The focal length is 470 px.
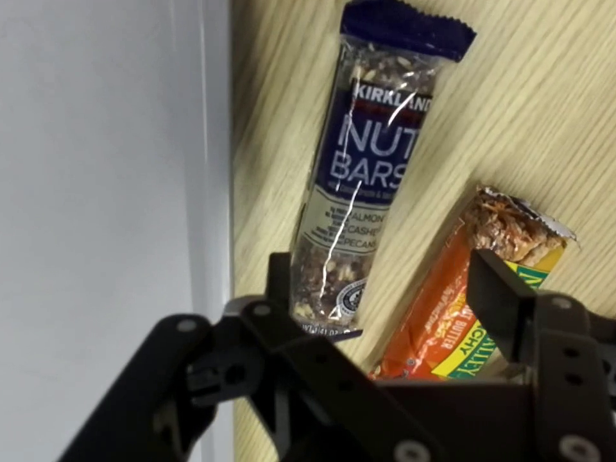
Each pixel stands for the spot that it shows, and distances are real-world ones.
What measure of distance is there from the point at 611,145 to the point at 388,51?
0.11 meters

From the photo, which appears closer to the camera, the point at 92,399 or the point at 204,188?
the point at 204,188

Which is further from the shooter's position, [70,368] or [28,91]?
[70,368]

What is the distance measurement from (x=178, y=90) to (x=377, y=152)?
0.08 meters

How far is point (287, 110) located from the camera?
0.18 m

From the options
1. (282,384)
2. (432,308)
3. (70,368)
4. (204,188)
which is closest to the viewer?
(282,384)

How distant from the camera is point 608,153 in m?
0.20

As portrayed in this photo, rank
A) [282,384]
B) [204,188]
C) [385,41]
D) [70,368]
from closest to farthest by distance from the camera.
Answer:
[282,384], [385,41], [204,188], [70,368]

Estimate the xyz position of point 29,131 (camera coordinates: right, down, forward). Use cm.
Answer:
(-10.7, -3.8, 17.7)

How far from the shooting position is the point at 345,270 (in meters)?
0.20

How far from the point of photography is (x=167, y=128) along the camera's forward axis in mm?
181

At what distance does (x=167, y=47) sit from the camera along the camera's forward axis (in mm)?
167

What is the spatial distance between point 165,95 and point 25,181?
2.70 inches

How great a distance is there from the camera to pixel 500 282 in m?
0.14

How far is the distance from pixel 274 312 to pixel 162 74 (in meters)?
0.10

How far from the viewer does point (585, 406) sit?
79mm

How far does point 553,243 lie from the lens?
0.642 feet

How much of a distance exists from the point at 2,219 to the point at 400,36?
0.17 metres

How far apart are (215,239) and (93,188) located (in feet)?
0.18

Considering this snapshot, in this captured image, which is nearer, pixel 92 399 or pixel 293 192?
pixel 293 192

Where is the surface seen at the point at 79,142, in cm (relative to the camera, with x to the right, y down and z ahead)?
(-9.0, -3.5, 18.1)

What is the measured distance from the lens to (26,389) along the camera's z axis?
0.24 m

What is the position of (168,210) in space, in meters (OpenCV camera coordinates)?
(-0.059, -0.009, 0.198)
